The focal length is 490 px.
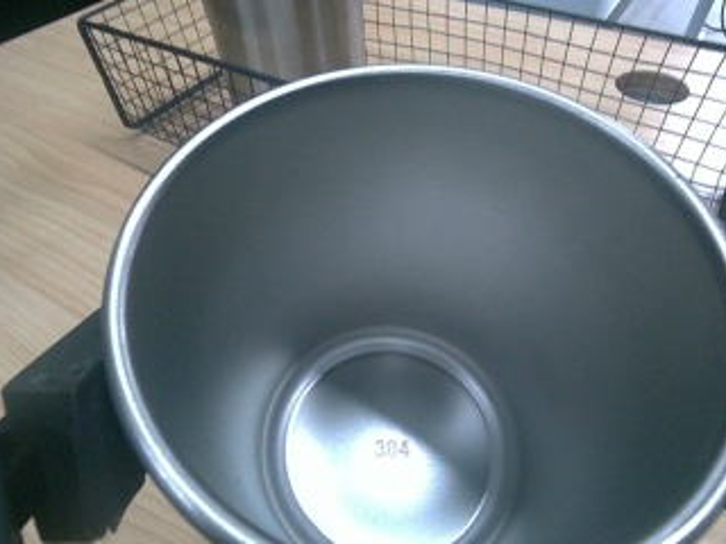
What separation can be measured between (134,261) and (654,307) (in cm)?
8.1

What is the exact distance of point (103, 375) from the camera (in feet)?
0.21

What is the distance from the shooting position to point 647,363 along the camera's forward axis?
80mm

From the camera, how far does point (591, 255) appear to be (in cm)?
9.0

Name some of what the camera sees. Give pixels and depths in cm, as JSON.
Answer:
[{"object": "cup", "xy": [434, 329], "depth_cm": 12.3}]

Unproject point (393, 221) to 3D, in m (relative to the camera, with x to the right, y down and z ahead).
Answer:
(0.006, -0.011, 0.104)

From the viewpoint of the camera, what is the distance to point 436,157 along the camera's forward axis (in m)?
0.10

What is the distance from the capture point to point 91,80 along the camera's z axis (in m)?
0.42

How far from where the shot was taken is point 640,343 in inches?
3.24

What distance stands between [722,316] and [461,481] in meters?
0.06

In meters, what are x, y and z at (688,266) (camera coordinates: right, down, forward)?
(0.050, -0.001, 0.075)

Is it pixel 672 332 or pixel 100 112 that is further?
pixel 100 112

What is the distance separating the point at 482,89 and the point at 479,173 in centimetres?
1.6

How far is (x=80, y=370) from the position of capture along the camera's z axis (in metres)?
0.06

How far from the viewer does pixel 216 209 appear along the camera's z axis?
85 millimetres

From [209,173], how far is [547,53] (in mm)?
401

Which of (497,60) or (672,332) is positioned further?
(497,60)

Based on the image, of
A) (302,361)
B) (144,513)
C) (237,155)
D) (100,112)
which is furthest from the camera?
(100,112)
